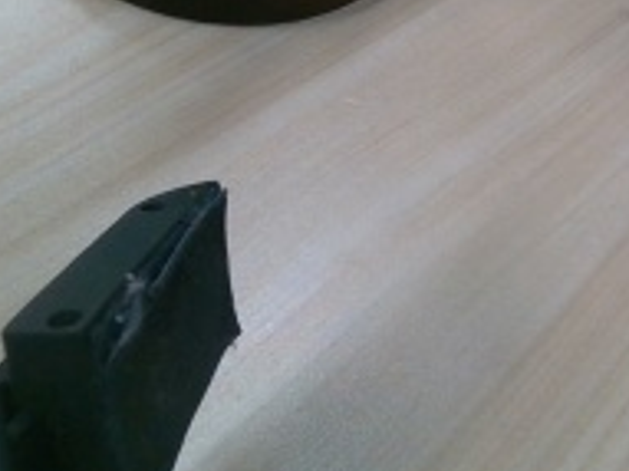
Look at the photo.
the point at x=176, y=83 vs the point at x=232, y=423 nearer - The point at x=232, y=423
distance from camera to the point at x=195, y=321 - 88 mm
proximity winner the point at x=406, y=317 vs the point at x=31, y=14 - The point at x=406, y=317
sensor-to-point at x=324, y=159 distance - 166 mm
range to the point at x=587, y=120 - 182 mm
